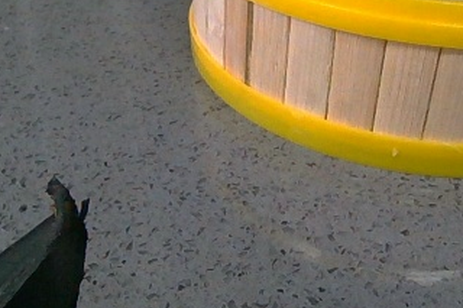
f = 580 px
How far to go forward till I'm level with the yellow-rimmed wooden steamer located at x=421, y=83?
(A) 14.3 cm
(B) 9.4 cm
(B) 9.4 cm
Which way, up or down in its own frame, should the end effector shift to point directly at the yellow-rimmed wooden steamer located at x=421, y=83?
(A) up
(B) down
(B) down
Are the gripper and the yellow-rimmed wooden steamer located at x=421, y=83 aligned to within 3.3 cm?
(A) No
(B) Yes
(A) No
